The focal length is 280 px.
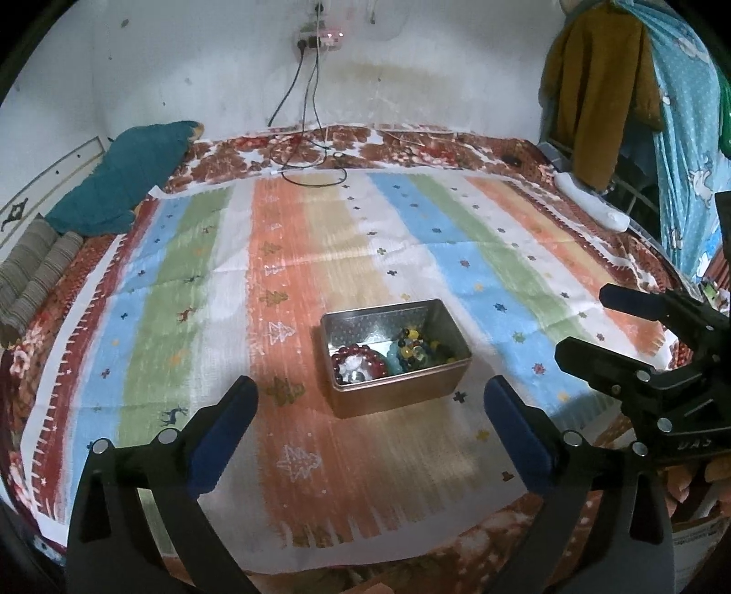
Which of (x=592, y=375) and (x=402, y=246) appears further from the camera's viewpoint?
(x=402, y=246)

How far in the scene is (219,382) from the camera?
278 mm

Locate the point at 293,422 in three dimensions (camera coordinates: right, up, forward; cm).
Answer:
(-7.8, -12.3, 25.8)

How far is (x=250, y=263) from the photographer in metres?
0.433

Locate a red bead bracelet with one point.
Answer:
(361, 362)

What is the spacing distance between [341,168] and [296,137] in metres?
0.291

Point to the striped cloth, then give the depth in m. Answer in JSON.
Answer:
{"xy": [320, 238], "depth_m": 0.506}

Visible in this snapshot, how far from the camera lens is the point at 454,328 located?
297 mm

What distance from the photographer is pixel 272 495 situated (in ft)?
0.651

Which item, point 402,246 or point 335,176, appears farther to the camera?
point 335,176

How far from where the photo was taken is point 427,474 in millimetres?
227

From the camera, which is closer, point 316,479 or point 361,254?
point 316,479

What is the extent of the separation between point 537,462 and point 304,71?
117.5 centimetres

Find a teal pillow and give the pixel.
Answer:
[124, 182]

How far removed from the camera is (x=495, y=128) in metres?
1.074

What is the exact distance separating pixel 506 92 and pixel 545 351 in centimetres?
126.4

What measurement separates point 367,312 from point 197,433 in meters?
0.245

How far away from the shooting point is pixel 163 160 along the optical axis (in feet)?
2.109

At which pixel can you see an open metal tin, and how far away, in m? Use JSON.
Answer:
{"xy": [437, 389], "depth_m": 0.282}

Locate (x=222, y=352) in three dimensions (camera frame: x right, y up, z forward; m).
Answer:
(-0.180, -0.063, 0.307)

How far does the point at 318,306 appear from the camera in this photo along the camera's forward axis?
384 millimetres
